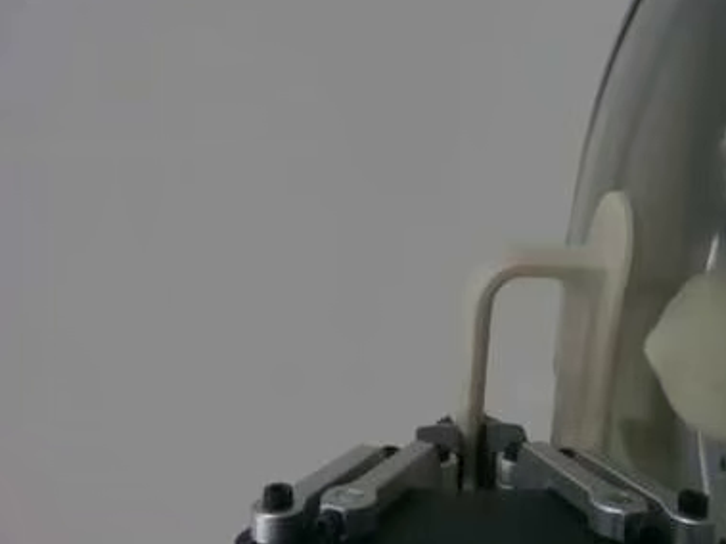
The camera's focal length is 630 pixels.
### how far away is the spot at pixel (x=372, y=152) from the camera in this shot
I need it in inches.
approx. 19.2 inches

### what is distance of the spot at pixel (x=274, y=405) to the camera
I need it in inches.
approx. 21.0 inches

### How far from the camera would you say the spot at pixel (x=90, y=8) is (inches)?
approx. 18.7 inches

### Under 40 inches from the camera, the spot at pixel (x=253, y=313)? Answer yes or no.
yes

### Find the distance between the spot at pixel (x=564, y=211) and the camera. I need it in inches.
approx. 19.3 inches

